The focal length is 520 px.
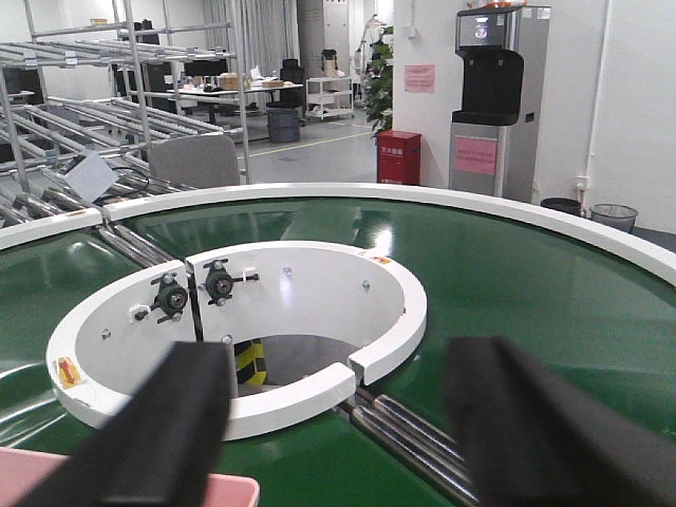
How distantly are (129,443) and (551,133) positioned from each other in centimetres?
342.3

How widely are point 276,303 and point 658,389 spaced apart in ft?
2.459

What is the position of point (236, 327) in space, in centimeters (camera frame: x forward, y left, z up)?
(119.2, 22.7, -20.7)

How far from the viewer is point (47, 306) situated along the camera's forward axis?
1.018 meters

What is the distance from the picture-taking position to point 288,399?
0.670 metres

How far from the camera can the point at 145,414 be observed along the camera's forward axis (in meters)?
0.090

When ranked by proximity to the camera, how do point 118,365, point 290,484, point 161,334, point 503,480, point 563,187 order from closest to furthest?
point 503,480 < point 290,484 < point 118,365 < point 161,334 < point 563,187

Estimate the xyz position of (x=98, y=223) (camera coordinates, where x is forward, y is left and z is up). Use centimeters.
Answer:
(145.5, 65.4, 3.8)

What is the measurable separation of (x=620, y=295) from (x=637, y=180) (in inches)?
89.91

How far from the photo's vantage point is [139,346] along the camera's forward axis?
101.3 cm

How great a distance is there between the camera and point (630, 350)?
2.677 feet

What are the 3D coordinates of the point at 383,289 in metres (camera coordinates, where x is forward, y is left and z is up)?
(1.033, -0.095, -0.104)

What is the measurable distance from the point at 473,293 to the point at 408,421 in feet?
1.298

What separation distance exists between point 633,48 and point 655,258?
2.194 m

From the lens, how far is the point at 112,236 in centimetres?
138.0

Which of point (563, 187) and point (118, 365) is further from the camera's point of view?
point (563, 187)

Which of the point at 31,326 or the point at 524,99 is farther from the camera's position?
the point at 524,99

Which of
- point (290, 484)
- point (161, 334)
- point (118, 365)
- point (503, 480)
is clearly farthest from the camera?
point (161, 334)

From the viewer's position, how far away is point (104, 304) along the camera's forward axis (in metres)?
0.947

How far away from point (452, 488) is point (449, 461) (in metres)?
0.039

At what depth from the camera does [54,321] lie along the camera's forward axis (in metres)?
0.964

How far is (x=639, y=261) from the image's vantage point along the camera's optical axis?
1.088m

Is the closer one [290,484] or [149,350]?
[290,484]
